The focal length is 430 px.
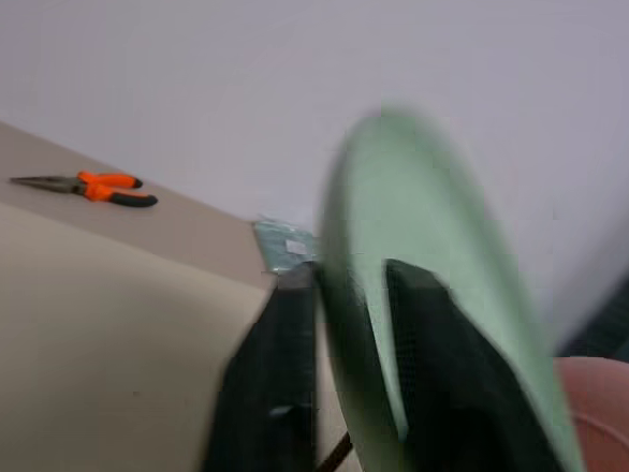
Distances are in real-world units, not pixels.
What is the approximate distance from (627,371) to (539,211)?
669mm

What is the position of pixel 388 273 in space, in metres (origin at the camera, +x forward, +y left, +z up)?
(0.086, -0.015, -0.008)

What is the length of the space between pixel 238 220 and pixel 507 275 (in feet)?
1.585

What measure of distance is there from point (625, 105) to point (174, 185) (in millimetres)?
825

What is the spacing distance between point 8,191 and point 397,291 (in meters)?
0.437

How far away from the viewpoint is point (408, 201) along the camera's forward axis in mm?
196

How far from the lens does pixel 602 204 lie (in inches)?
34.20

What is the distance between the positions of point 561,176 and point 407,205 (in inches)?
30.26

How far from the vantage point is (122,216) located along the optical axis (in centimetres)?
47.5

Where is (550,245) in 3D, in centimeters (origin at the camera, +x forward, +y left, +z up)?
(88.3, -49.4, -1.9)

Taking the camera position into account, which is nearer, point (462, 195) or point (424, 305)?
point (424, 305)

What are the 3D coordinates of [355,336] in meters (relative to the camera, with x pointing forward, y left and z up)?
(0.083, -0.008, -0.020)

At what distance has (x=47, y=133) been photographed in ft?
1.731

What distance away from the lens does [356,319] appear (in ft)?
0.274

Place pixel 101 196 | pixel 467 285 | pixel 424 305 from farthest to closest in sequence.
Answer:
pixel 101 196, pixel 467 285, pixel 424 305

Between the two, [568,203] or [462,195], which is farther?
[568,203]

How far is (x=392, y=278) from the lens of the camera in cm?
8.4

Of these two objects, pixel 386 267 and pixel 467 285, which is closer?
pixel 386 267

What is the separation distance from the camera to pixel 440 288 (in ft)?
0.257

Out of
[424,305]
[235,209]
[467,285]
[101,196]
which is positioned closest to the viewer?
[424,305]

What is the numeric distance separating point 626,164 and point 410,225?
0.879 metres

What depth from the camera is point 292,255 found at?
0.607 m

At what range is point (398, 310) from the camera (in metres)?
0.079
